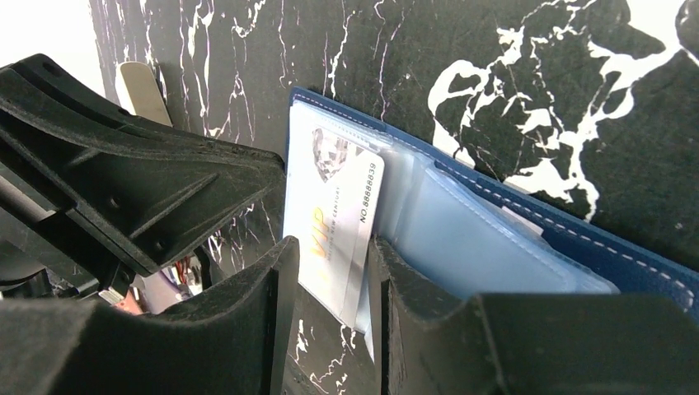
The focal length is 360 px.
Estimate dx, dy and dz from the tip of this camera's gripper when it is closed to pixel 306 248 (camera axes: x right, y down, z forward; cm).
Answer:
(-1.4, 0.6, 2.8)

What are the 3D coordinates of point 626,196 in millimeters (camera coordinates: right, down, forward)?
(67, -1, 86)

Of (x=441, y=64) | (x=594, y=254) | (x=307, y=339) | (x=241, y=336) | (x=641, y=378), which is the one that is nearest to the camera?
(x=641, y=378)

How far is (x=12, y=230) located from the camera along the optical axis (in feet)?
0.445

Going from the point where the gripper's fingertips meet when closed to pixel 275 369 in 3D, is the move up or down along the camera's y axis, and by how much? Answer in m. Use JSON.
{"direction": "down", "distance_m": 0.031}

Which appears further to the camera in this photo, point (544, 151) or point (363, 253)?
point (363, 253)

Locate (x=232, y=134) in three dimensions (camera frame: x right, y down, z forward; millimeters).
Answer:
(-79, -45, 238)

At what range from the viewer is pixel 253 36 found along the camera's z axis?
191mm

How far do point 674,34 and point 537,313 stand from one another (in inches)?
3.08

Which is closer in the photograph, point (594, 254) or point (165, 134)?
point (594, 254)

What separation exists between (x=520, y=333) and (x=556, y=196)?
0.079 meters

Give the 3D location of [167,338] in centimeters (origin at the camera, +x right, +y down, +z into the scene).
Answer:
(-2.3, 1.7, 4.5)

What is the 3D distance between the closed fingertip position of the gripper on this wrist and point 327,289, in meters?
0.034

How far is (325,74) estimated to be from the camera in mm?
156

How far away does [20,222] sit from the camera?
13.5cm

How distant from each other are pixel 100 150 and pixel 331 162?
94 mm

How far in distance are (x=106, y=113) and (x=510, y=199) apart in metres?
0.174

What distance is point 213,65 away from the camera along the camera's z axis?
23.4 cm

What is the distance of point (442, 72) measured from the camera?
114 mm

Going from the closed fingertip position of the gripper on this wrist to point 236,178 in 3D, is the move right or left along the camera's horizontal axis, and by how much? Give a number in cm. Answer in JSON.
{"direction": "left", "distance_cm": 4.9}

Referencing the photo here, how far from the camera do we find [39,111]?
133 mm

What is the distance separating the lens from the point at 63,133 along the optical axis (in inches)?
5.31

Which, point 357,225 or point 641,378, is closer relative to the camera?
point 641,378

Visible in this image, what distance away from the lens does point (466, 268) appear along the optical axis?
115mm

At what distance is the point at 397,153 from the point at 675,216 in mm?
76

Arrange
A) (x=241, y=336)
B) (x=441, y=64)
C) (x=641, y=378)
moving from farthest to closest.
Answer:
(x=441, y=64)
(x=241, y=336)
(x=641, y=378)

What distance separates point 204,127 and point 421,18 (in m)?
0.208
